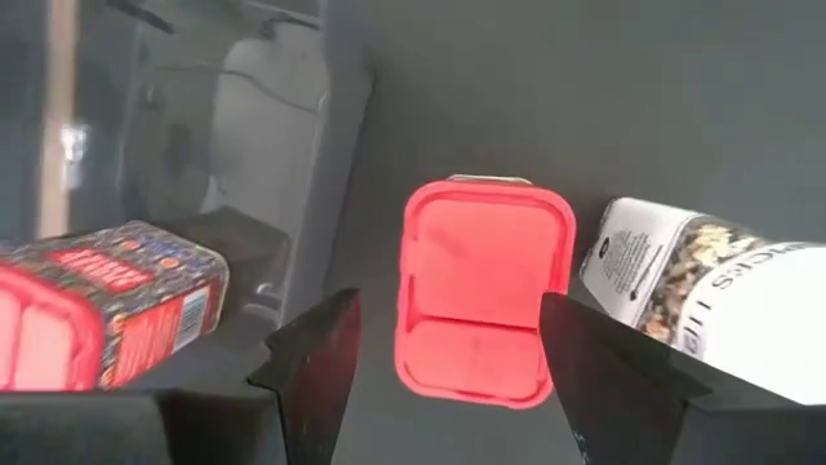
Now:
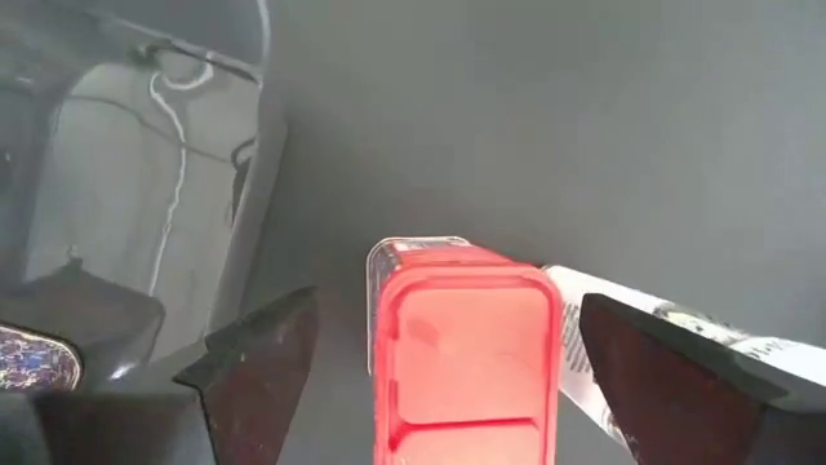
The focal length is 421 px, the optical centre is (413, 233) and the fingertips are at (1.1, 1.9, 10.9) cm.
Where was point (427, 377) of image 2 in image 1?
[441, 277]
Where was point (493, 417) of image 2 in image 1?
[498, 322]
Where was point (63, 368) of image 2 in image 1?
[218, 270]
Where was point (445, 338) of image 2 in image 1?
[459, 245]
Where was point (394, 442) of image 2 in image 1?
[410, 326]
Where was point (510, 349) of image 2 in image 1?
[519, 262]
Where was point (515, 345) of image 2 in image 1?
[524, 259]
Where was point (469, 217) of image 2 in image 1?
[551, 158]
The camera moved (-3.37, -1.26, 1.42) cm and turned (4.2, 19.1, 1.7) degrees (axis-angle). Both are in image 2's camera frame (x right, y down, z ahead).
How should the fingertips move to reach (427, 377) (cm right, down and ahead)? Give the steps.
In image 1: (441, 277)
Lens distortion: small
Corrected for the turn = (441, 277) rotated by (-4.2, -19.1, -1.7) degrees = (299, 312)
Shift in x = 299 − 427 = -128 px
Pixels from centre = 299 − 413 = -114 px
Depth = (focal length × move right − pixels from centre × move ahead) ÷ shift = (421 × (-3.37) − (-114) × 1.42) ÷ (-128) = (-1418.77 − (-161.88)) ÷ (-128) = -1256.89 ÷ (-128) = 9.8 cm
Right of the camera = (x − centre x) × depth ÷ focal length = (427 − 413) × 9.8 ÷ 421 = 0.3 cm
Down from the camera = (y − centre y) × depth ÷ focal length = (377 − 233) × 9.8 ÷ 421 = 3.4 cm
From the fingertips = (right, down, depth) − fingertips = (0.3, 3.4, 9.8) − (1.1, 1.9, 10.9) = (-0.8, 1.5, -1.1) cm
Between the fingers? maybe
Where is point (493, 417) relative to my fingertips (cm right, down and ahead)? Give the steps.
In image 1: (498, 322)
Lens distortion: small
Corrected for the turn = (498, 322) rotated by (-4.2, -19.1, -1.7) degrees = (359, 353)
Shift in x = 359 − 493 = -134 px
Pixels from centre = 359 − 413 = -54 px
Depth = (focal length × move right − pixels from centre × move ahead) ÷ shift = (421 × (-3.37) − (-54) × 1.42) ÷ (-134) = (-1418.77 − (-76.68)) ÷ (-134) = -1342.09 ÷ (-134) = 10.0 cm
Right of the camera = (x − centre x) × depth ÷ focal length = (493 − 413) × 10.0 ÷ 421 = 1.9 cm
Down from the camera = (y − centre y) × depth ÷ focal length = (417 − 233) × 10.0 ÷ 421 = 4.4 cm
From the fingertips = (right, down, depth) − fingertips = (1.9, 4.4, 10.0) − (1.1, 1.9, 10.9) = (0.8, 2.5, -0.9) cm
Between the fingers? no
